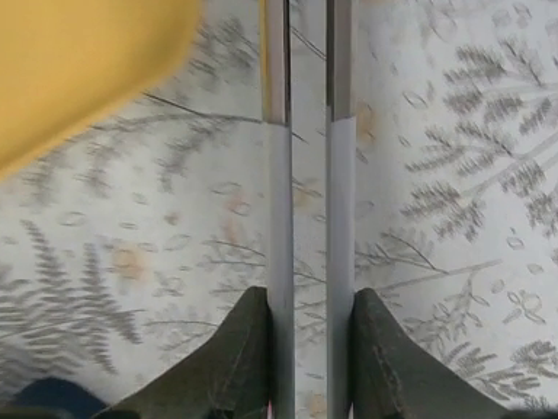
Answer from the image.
Q1. Distance of the point at 237,104 from the lens?
A1. 0.261 m

Q2. How far away from the viewer does the point at 230,9 sit?
A2. 0.253 m

Q3. How far from the camera would you say the point at 50,73 is?
A3. 0.258 m

